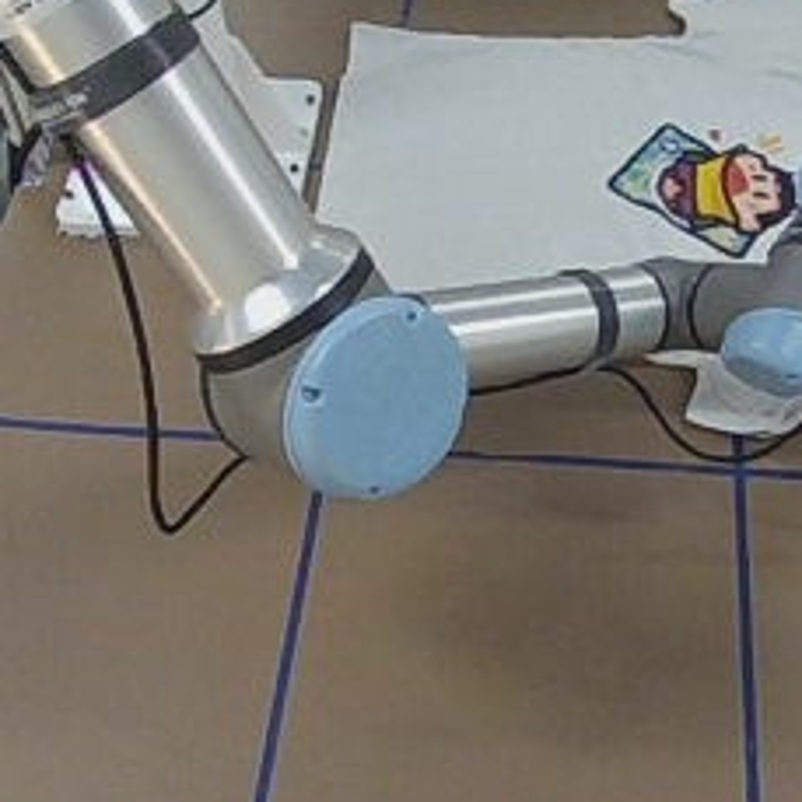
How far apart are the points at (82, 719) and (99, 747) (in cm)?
3.2
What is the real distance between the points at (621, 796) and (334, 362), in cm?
52.1
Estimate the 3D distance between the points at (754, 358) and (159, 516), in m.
0.57
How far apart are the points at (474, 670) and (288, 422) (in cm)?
46.4
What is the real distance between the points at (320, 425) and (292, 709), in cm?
46.9
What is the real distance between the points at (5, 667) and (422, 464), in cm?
56.2
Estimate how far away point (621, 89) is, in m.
1.56
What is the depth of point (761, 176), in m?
1.48
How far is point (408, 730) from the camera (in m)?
1.08
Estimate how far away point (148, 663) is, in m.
1.12
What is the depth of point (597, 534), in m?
1.20
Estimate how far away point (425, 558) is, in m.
1.18
